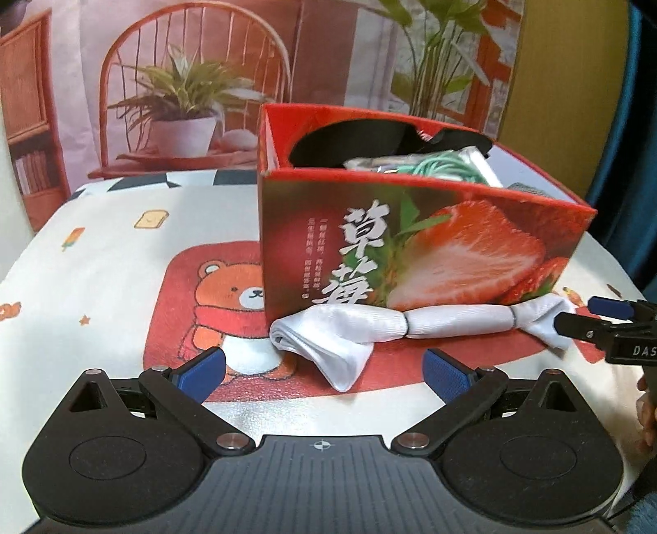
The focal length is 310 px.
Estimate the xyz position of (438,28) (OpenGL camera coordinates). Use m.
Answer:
(0.239, 0.515, -0.447)

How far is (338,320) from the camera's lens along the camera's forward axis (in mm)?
207

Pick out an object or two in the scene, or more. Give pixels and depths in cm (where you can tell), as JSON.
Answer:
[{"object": "grey fabric", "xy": [525, 188]}, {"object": "coiled green cable", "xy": [444, 168]}, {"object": "strawberry box", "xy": [410, 246], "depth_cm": 19.7}, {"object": "bench", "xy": [102, 255], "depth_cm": 28.2}, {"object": "black eye mask", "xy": [369, 143], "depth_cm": 24.0}, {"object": "twisted white cloth", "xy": [390, 328], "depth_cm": 22.0}]

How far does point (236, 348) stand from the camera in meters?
0.221

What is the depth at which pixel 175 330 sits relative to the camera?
22.4cm

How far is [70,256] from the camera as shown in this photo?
27.3 cm

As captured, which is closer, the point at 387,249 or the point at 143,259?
the point at 387,249

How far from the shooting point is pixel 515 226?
0.200 meters

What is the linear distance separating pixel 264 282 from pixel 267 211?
5.4 centimetres

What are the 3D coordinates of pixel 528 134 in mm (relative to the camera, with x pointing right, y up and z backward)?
(512, 354, -577)

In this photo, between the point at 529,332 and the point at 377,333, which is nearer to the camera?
the point at 377,333

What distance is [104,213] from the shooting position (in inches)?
13.72

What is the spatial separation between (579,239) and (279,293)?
0.293 metres

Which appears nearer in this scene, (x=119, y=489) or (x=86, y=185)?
(x=119, y=489)

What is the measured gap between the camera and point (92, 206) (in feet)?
1.190

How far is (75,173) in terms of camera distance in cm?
52.0

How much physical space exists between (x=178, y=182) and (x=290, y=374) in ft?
1.227

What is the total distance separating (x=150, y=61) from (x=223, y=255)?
479 millimetres
